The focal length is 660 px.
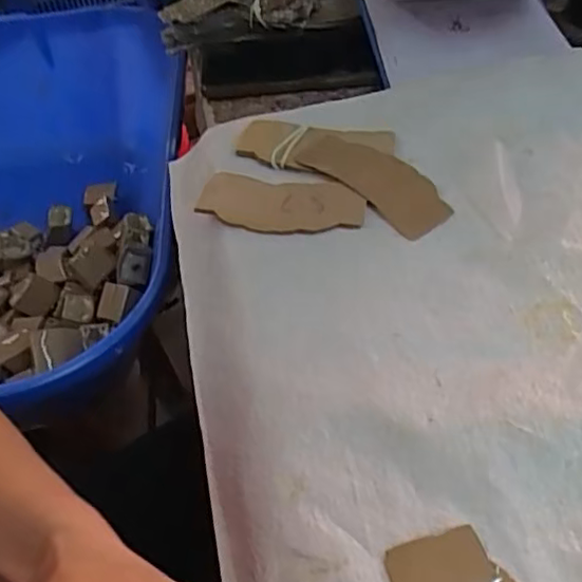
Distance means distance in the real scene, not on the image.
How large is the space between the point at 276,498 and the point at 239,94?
13.27 inches

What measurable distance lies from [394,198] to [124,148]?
0.570m

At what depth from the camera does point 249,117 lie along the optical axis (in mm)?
504

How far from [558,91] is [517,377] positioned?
259 mm

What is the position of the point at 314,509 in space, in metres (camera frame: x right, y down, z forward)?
(0.011, 0.099, 0.302)

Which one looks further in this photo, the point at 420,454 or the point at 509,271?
the point at 509,271

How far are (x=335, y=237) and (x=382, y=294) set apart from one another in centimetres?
5.5

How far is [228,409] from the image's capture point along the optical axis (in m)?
0.364

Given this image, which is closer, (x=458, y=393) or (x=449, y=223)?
(x=458, y=393)

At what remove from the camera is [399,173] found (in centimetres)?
44.8

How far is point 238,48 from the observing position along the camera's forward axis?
0.596 metres

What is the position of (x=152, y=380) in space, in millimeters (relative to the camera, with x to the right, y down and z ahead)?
(-231, 150, 1114)

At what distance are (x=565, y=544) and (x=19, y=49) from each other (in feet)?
2.848

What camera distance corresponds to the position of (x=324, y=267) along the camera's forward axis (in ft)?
1.332

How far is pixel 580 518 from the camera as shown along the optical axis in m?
0.289

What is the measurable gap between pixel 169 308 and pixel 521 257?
101.1cm

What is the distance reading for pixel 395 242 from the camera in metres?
0.414

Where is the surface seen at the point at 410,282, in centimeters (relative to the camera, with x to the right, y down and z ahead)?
(7.1, -0.5, 39.3)

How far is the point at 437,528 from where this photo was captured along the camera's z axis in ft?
0.956

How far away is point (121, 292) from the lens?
24.01 inches

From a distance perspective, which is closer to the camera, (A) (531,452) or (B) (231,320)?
(A) (531,452)

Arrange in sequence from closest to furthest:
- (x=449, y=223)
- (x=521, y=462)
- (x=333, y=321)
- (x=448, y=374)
(x=521, y=462) < (x=448, y=374) < (x=333, y=321) < (x=449, y=223)

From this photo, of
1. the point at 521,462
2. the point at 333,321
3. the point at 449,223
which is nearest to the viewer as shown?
the point at 521,462
